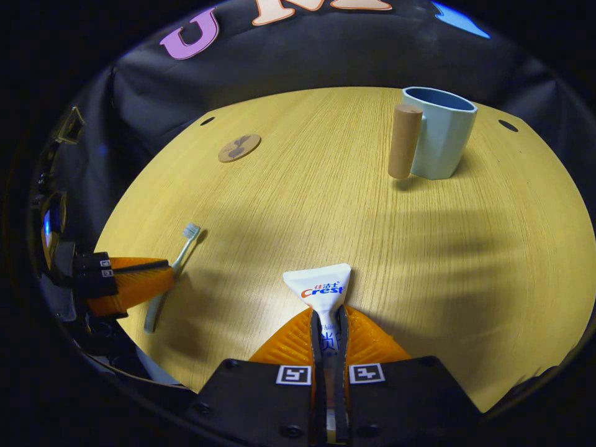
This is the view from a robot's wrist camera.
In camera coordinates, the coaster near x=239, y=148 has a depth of 306 mm.
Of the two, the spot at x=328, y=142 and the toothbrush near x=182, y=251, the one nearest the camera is the toothbrush near x=182, y=251.
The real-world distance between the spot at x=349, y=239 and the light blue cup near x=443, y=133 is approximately 141 mm.
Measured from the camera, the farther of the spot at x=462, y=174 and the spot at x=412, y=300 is the spot at x=462, y=174.
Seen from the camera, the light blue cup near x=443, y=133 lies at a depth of 124 mm.
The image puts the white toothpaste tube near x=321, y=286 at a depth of 134 mm.
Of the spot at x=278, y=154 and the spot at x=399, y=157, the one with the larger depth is the spot at x=278, y=154.
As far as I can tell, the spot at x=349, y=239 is 166 mm from the camera.
